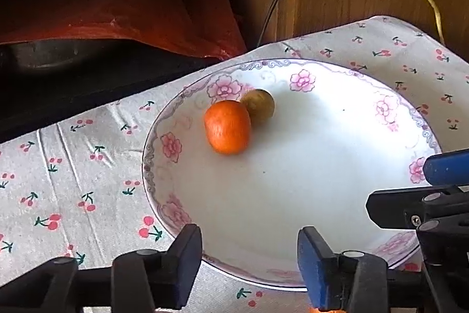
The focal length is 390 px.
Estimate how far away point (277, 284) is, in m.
0.163
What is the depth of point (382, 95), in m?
0.264
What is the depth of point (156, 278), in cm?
9.7
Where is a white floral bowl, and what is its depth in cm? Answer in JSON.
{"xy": [341, 137], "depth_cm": 26.6}
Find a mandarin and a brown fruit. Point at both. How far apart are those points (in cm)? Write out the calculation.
Mandarin: pixel (226, 118), depth ≈ 23.8 cm
Brown fruit: pixel (260, 104), depth ≈ 25.9 cm
Gap in the image plane ≈ 2.5 cm
Depth gap = 25.9 - 23.8 = 2.1 cm
Distance = √(gap in the image plane² + depth gap²) = √(2.5² + 2.1²) = 3.3 cm
